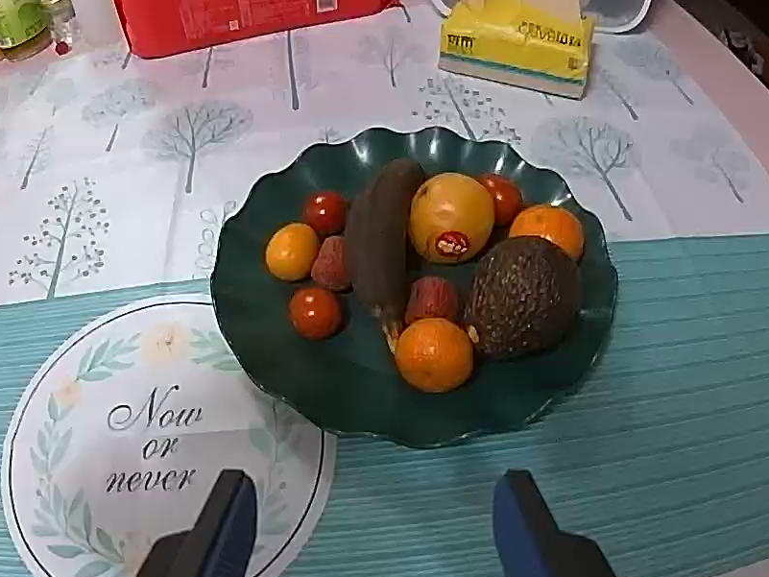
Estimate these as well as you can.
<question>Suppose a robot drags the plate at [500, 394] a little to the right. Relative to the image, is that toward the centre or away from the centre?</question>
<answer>away from the centre</answer>
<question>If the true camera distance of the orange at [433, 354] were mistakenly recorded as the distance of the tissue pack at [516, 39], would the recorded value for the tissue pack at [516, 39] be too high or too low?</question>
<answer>too low</answer>
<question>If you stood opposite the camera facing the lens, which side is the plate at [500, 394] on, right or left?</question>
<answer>left</answer>
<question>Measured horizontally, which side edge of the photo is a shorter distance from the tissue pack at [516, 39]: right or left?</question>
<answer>right</answer>
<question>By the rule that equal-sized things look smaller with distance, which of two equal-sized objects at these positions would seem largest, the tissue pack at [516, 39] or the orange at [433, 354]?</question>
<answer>the orange</answer>
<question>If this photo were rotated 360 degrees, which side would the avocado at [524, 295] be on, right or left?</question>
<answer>right</answer>
